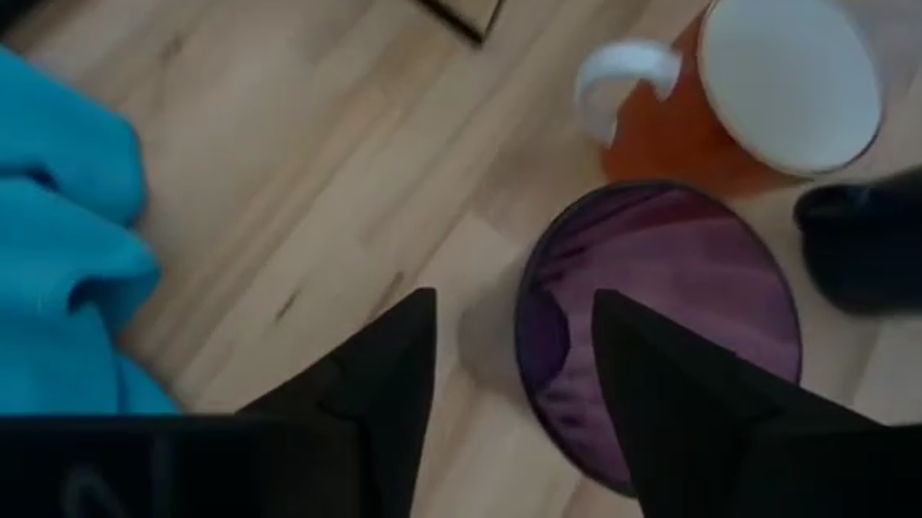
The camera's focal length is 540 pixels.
Scanning the picture left to right like English text, which would you reach first, the cup or the orange mug? Answer: the orange mug
If the arm must grab whichever item is horizontally nearer the left edge of the image, which does it take, the orange mug or the cup? Answer: the orange mug
When listing objects in order starting from the image's right edge, does the handle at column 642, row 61 come before or after the gripper? Answer: before
